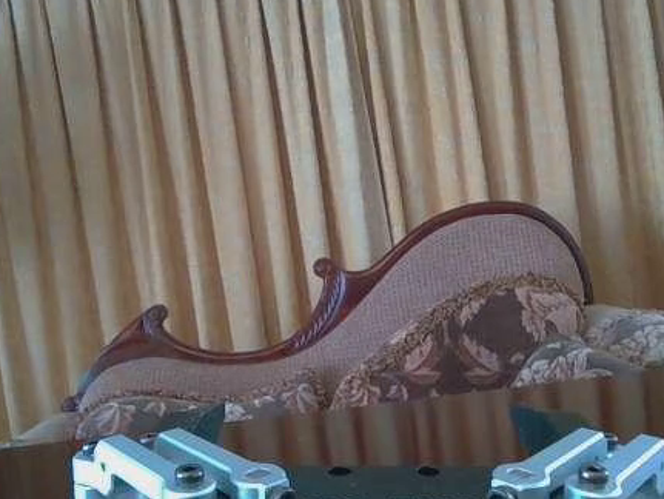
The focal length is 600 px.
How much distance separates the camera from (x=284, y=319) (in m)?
2.412

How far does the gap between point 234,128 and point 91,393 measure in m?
1.134

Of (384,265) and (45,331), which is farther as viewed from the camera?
(45,331)

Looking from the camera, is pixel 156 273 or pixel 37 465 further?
pixel 156 273

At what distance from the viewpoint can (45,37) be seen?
2.452m

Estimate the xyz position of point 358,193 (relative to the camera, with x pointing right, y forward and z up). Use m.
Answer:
(0.102, 2.337, 0.215)

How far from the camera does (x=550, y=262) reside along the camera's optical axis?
1.790 m

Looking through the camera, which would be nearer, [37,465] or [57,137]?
[37,465]

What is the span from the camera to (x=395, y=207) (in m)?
2.388

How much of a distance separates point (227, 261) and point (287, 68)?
79.1 centimetres

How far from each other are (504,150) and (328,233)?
766mm

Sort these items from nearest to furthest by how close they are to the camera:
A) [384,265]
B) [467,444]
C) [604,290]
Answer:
[467,444] < [384,265] < [604,290]

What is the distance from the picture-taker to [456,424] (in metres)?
0.614

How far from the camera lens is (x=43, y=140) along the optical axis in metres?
2.459

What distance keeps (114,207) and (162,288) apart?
0.387m

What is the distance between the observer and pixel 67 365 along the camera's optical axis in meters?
2.486

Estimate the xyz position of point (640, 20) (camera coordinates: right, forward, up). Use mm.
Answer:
(1182, 2319, 877)

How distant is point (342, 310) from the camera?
1.894 metres

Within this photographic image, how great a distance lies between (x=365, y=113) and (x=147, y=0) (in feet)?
3.225

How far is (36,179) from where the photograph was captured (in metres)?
2.463

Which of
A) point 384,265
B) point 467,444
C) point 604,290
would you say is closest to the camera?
point 467,444

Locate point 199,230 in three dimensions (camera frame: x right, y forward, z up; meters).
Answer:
(-0.529, 2.427, 0.076)

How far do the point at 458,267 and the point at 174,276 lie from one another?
3.913 ft
